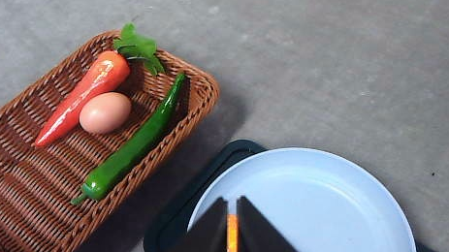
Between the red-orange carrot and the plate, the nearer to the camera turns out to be the plate.
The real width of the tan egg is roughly 0.057 metres.
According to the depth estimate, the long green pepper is 0.456 metres from the camera.
